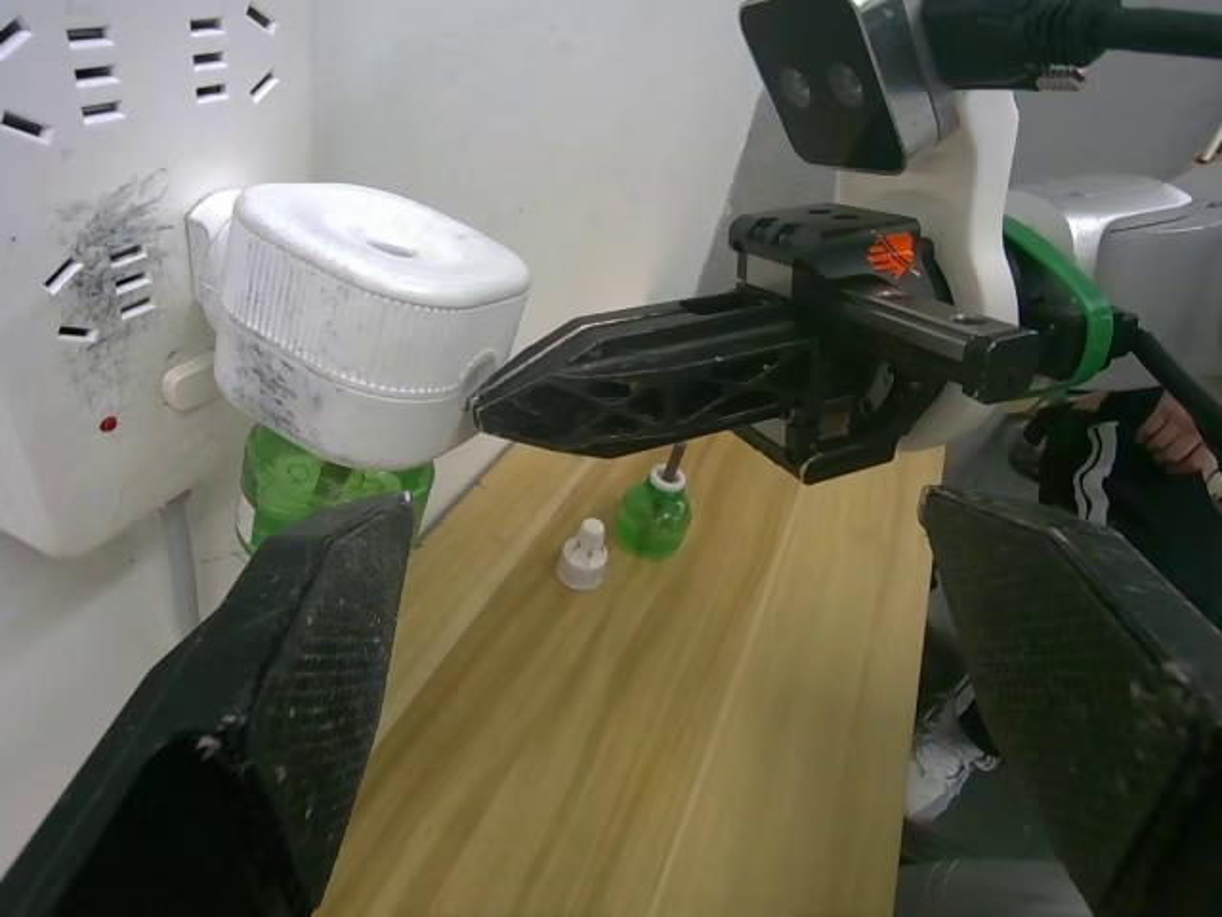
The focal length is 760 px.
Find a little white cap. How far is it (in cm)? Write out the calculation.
Location: (583, 554)
Opposite edges: (576, 588), (593, 518)
Apparent size = sqrt((593 - 576)**2 + (588 - 518)**2) = 72 px
Physical size ~ 4.1 cm
Depth = focal length * physical size / apparent size = 760 * 4.1 / 72 = 43.3 cm
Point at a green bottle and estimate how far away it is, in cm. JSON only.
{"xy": [316, 488], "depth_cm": 14.8}
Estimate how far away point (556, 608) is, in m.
0.420
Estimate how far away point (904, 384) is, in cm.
16.5
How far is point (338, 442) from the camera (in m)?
0.133
